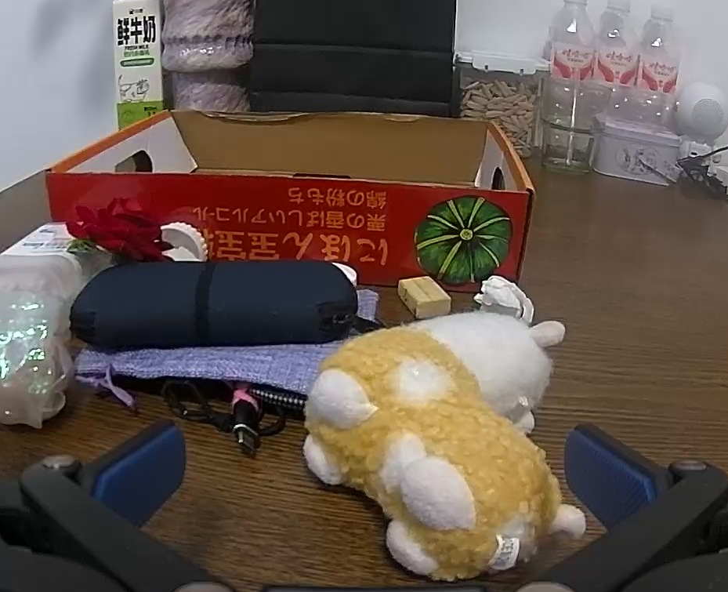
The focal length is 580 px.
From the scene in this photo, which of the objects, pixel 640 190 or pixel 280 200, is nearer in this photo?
pixel 280 200

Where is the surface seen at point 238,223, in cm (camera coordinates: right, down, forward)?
(-7.9, -4.5, 35.8)

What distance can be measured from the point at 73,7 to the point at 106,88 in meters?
0.161

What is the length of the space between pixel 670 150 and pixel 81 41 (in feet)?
2.965

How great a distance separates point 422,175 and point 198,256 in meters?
0.276

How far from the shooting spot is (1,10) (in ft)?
2.692

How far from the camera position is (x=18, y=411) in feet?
0.718

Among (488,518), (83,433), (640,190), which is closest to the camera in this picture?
(488,518)

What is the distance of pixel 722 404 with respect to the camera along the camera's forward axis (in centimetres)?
26.6

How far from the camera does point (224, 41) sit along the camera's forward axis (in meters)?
0.685

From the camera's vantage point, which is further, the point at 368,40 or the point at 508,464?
the point at 368,40

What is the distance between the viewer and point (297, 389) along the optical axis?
0.793 feet

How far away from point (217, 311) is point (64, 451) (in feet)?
0.314

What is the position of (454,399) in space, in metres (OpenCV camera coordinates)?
(0.030, 0.034, 0.191)

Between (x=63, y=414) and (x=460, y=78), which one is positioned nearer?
(x=63, y=414)

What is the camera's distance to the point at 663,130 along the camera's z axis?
0.650 meters

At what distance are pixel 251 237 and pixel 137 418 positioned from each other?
149mm

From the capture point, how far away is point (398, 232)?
1.155 feet

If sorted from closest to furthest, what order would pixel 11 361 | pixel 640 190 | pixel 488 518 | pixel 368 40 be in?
pixel 488 518 < pixel 11 361 < pixel 640 190 < pixel 368 40

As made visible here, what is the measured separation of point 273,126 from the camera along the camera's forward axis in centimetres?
55.1

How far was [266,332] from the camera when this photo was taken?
0.863ft

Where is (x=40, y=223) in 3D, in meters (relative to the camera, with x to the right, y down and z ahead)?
(-0.294, -0.065, 0.469)

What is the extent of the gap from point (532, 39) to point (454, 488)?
71.8cm
